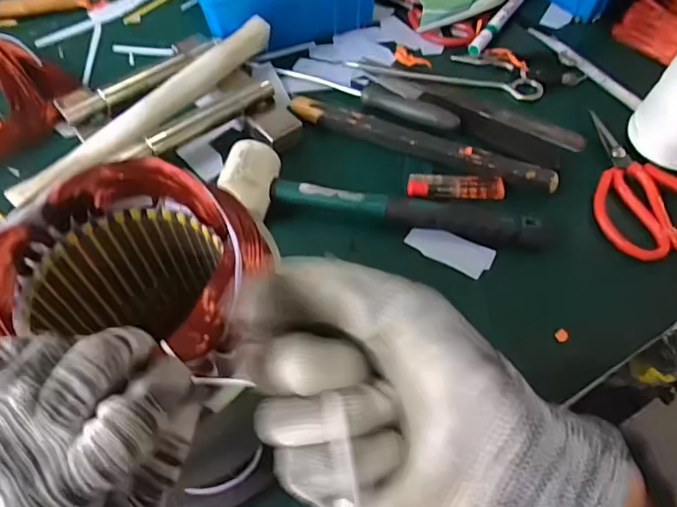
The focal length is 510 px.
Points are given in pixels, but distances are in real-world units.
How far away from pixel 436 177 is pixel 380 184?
51 millimetres

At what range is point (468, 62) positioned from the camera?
56.4cm

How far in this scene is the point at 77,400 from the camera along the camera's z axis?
182 millimetres

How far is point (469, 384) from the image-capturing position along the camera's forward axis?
0.163 meters

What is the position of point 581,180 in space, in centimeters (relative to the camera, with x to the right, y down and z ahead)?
(22.0, -6.7, 46.3)

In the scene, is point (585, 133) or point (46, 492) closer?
point (46, 492)

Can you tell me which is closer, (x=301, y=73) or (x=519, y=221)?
(x=519, y=221)

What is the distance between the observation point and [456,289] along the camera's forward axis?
17.14 inches

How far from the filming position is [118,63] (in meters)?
0.600

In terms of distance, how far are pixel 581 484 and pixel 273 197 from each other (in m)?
0.335

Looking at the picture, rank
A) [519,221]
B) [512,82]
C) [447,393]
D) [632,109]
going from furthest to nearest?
[512,82], [632,109], [519,221], [447,393]

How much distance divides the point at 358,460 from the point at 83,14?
69.2 centimetres

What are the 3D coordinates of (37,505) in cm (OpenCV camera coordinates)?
(-9.9, 8.4, 16.9)

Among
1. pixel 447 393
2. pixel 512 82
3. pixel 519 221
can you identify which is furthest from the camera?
pixel 512 82

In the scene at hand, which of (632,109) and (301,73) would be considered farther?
(301,73)

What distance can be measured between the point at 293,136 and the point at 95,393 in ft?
1.181

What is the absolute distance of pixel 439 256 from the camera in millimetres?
440

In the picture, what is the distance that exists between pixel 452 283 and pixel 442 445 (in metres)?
0.281

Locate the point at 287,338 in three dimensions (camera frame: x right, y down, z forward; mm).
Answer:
(-18, 31, 183)

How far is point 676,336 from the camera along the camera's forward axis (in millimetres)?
794

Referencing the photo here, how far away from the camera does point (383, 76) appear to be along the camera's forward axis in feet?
1.847

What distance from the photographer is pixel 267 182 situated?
44.8cm

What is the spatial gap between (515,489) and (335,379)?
68mm
